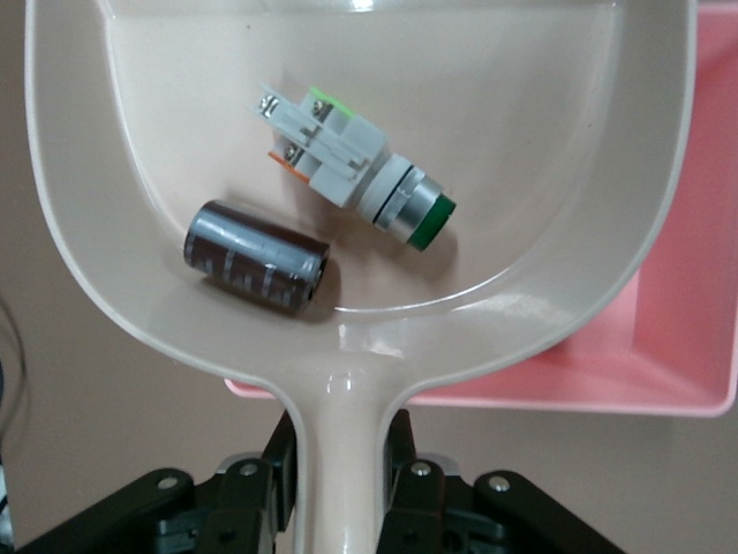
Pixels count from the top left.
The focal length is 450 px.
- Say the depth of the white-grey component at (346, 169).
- 19.2 centimetres
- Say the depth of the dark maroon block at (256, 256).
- 18.8 centimetres
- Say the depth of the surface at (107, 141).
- 19.4 centimetres
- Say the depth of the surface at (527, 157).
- 20.2 centimetres
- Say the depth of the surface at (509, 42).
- 19.8 centimetres
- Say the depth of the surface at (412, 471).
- 11.7 centimetres
